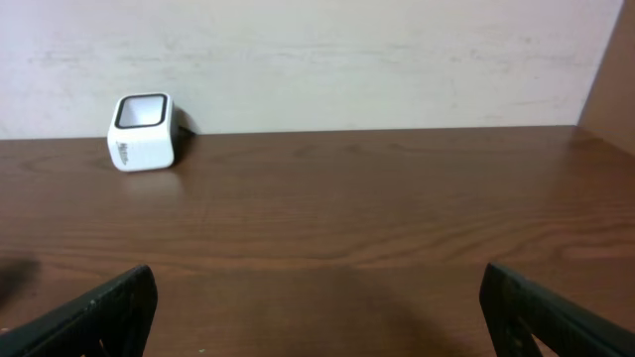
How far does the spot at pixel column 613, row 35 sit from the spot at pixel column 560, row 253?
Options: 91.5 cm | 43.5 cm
43.5 cm

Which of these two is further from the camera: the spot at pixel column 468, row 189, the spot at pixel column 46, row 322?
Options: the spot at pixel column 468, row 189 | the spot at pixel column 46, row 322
the spot at pixel column 468, row 189

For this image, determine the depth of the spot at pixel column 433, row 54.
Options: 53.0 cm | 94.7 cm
53.0 cm

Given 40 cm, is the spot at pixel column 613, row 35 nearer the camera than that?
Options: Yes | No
No

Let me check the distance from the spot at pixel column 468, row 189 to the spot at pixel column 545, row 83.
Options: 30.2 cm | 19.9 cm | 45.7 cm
30.2 cm

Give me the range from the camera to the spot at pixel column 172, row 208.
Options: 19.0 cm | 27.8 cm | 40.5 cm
40.5 cm

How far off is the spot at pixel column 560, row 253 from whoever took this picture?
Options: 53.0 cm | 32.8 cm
32.8 cm

